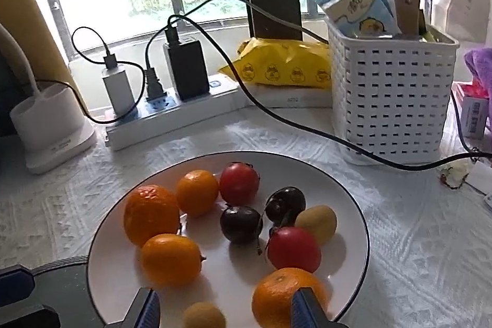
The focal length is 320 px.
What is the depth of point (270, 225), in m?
0.227
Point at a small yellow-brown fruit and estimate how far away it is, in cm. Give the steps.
Location: (204, 325)
Opposite edges: (182, 327), (226, 327)
Span in pixels = 226 - 182 = 44 px
Actual span: about 2.3 cm
Distance = focal length * actual span / span in pixels = 320 * 2.3 / 44 = 16.7 cm
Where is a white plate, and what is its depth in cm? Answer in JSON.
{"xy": [345, 203], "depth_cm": 20.6}
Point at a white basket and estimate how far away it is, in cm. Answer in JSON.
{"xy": [389, 99], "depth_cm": 21.8}
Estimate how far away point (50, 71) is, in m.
0.367
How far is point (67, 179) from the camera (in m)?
0.334
